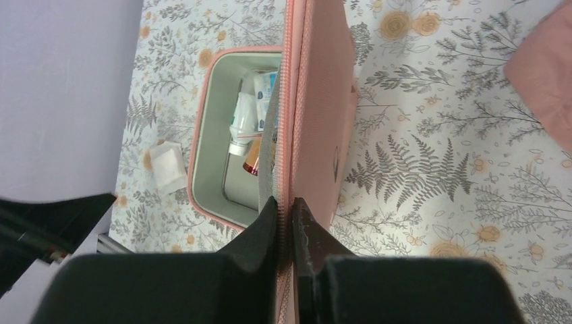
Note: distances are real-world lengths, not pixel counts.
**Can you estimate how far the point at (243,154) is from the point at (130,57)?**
0.480 m

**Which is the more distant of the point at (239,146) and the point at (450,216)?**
The point at (239,146)

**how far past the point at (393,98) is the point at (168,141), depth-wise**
0.232 m

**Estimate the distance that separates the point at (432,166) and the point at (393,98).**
0.103 m

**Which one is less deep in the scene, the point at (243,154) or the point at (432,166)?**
The point at (432,166)

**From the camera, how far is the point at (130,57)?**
0.728 m

